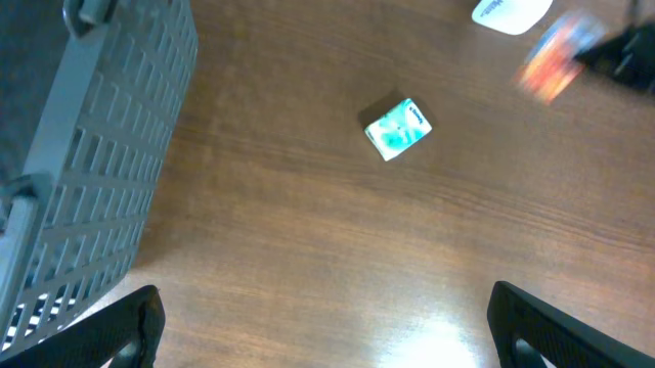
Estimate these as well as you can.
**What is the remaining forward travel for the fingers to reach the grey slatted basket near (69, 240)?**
Approx. 123 millimeters.

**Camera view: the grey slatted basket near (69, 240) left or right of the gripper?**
Left.

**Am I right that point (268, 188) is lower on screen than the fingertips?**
No.

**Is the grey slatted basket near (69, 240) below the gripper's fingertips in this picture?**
No.

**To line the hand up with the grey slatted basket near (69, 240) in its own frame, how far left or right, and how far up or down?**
186 millimeters to the left, 68 millimeters down.

